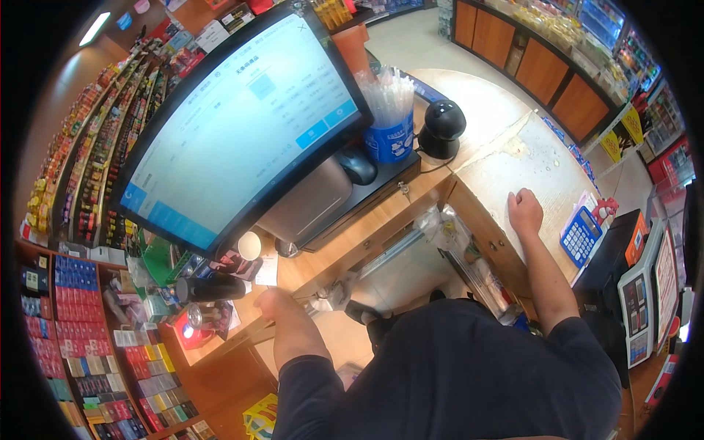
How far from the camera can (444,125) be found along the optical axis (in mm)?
419

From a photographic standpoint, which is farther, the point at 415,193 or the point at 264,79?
the point at 415,193

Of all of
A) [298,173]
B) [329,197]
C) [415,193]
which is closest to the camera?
[298,173]

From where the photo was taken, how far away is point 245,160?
0.865 ft

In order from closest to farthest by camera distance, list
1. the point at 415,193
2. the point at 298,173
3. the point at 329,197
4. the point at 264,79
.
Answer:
the point at 264,79, the point at 298,173, the point at 329,197, the point at 415,193

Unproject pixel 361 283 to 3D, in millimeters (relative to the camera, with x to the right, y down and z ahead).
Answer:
(14, 306, 1370)

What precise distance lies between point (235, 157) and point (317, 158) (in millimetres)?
129

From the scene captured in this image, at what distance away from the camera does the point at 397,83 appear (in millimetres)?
314

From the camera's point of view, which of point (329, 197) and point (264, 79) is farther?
point (329, 197)

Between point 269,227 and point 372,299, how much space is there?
1070mm

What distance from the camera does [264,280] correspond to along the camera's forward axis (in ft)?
1.956

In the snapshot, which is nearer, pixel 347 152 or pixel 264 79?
pixel 264 79

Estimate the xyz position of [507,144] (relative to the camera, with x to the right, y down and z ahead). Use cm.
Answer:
(43.8, -26.2, 51.7)

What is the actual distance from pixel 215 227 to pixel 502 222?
2.043ft

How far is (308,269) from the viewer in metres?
0.574

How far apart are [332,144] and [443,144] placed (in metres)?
0.294

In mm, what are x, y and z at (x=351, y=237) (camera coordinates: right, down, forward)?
(-17, 10, 562)

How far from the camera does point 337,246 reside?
0.564 metres

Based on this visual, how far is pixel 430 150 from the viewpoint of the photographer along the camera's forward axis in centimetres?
50.1

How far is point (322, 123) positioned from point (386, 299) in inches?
48.73

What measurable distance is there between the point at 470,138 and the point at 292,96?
52.0cm

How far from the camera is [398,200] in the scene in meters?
0.566

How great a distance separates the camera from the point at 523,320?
741 mm
